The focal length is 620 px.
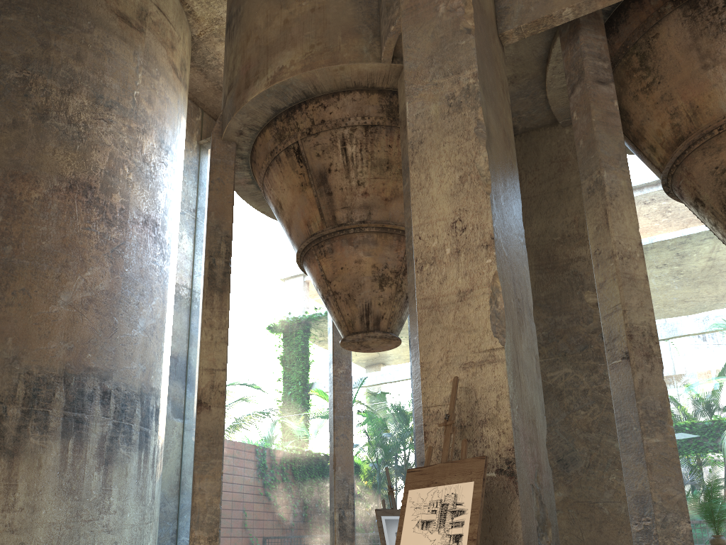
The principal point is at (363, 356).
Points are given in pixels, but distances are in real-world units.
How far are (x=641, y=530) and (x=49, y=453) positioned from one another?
7.24 m

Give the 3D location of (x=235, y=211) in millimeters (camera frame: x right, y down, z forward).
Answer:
(-5462, -6248, 26742)

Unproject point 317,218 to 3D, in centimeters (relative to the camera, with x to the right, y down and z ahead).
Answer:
(-58, -177, 795)

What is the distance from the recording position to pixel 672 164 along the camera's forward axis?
6.64 m

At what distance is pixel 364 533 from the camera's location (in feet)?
119

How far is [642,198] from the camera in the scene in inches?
1567

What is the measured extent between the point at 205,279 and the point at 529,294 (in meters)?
4.20

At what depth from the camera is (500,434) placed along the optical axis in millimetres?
4074

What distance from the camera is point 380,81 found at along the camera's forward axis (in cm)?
739

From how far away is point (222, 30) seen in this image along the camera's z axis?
1316 centimetres

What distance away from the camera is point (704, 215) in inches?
261

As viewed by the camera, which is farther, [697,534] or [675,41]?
[697,534]

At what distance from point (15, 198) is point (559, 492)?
8.43 metres

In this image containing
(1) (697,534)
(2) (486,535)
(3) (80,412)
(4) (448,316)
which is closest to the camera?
(2) (486,535)

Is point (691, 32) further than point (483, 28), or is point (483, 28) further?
point (691, 32)

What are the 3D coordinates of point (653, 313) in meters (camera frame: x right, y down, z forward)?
(2.50, -0.37, 5.36)

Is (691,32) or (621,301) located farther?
(691,32)

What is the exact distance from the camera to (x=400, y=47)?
23.1 ft

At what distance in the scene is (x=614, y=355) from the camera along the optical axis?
536 cm

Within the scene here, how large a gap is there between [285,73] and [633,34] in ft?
12.5

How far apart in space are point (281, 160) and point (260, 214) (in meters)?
18.9

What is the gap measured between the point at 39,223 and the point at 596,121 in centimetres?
755

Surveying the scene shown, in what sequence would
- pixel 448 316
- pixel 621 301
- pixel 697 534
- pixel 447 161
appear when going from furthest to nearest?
1. pixel 697 534
2. pixel 621 301
3. pixel 447 161
4. pixel 448 316
